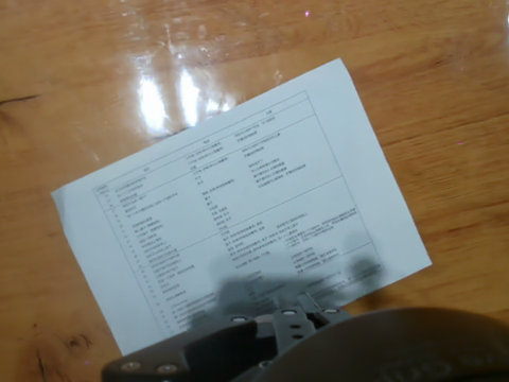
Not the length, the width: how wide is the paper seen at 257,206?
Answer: To fit around the paper seen at 257,206, the fingers should spread 6.9 inches.
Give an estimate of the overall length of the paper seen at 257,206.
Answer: The longest measurement of the paper seen at 257,206 is around 11.7 inches.
